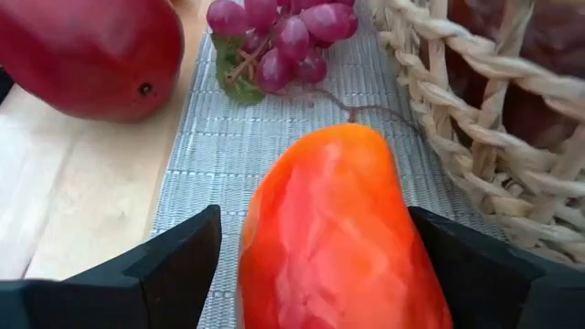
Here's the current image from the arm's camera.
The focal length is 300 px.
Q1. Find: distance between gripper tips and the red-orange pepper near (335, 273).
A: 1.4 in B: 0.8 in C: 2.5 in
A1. A

